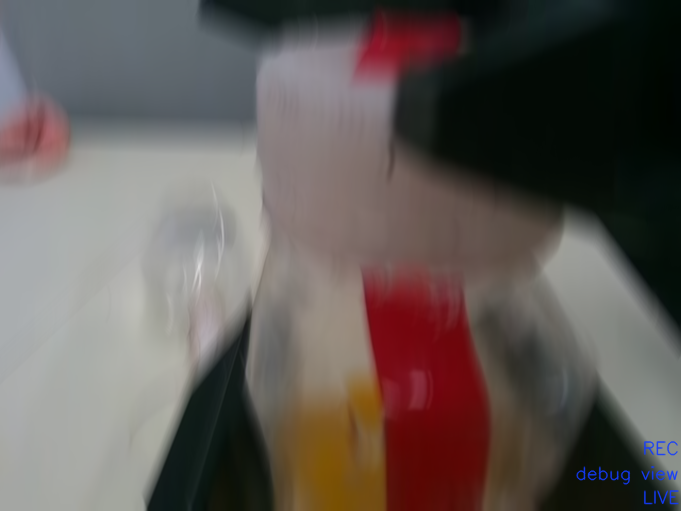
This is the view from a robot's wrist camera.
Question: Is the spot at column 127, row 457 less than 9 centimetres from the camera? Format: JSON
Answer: {"answer": false}

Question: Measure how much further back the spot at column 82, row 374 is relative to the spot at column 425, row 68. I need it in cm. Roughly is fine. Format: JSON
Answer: {"answer_cm": 19}

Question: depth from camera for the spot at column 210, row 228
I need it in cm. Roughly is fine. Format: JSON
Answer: {"answer_cm": 25}

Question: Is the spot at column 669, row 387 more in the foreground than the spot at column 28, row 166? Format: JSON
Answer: {"answer": true}

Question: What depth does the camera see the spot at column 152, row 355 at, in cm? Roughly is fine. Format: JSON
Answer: {"answer_cm": 24}

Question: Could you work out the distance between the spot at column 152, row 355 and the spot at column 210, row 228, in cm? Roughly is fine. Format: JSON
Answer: {"answer_cm": 8}

